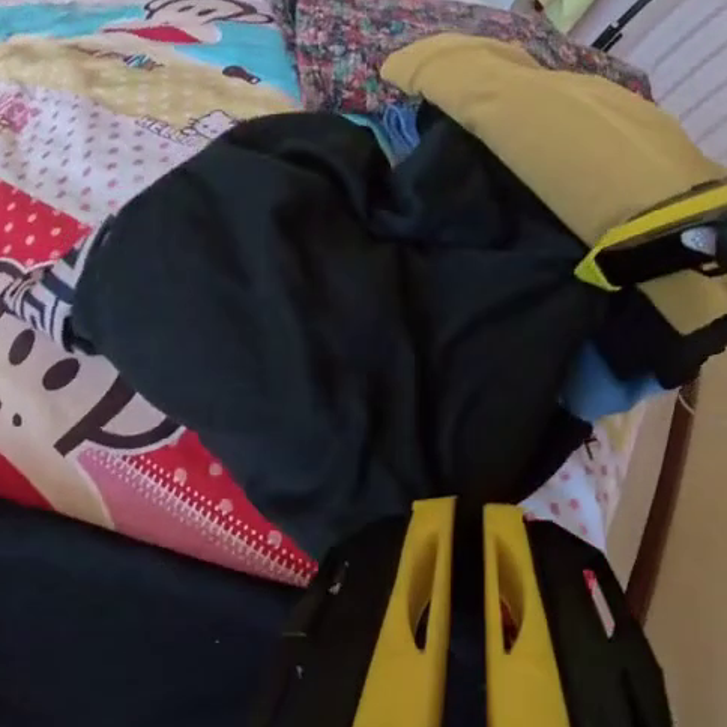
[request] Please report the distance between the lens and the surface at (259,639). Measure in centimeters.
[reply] It's about 21.4 centimeters away.
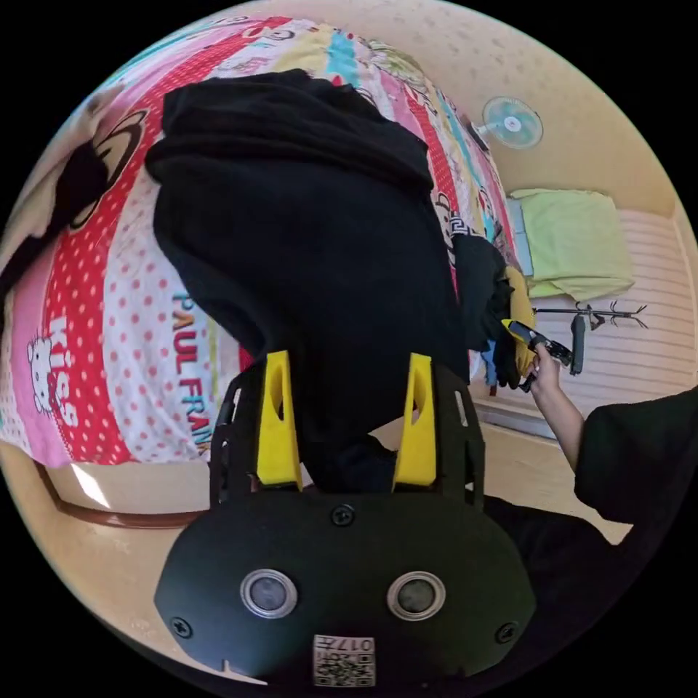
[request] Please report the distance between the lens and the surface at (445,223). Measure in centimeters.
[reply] It's about 43.4 centimeters away.
